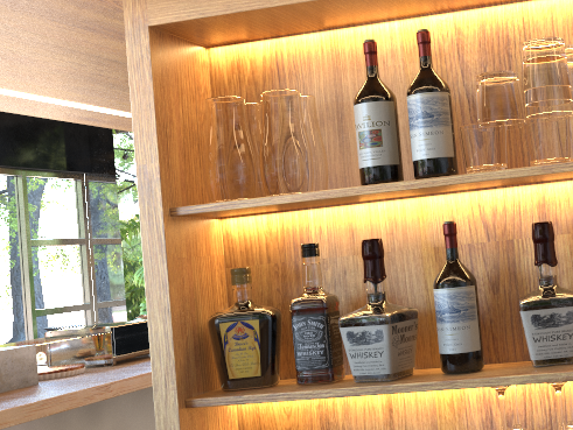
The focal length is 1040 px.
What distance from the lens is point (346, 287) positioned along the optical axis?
223 cm

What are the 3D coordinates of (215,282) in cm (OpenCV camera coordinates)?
(-15, 14, 230)

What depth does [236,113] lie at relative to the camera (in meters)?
2.12

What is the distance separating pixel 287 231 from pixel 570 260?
62cm

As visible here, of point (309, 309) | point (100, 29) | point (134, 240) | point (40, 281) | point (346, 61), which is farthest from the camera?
point (134, 240)

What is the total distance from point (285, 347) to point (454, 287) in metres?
0.46

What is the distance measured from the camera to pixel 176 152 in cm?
220

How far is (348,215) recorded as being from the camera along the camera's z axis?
223 cm

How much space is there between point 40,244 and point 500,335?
947 centimetres

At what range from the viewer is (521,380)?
1.86 m

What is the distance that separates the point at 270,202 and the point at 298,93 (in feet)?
0.74

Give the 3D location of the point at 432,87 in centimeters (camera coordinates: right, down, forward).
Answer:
(27, -24, 197)

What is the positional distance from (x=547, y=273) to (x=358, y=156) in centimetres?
44

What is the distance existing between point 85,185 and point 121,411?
24.3 feet

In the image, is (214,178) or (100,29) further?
(100,29)

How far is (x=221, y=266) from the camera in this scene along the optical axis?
91.7 inches

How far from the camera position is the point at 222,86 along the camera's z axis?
235 cm

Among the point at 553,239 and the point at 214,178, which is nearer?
the point at 553,239

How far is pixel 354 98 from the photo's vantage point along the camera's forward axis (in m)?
2.07

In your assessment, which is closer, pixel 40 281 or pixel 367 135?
pixel 367 135

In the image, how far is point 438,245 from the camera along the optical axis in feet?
7.05

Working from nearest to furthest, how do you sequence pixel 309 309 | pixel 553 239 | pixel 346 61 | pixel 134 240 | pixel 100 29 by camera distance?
pixel 553 239, pixel 309 309, pixel 346 61, pixel 100 29, pixel 134 240

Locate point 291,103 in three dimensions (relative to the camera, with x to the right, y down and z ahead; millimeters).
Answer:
(10, -222, 2084)
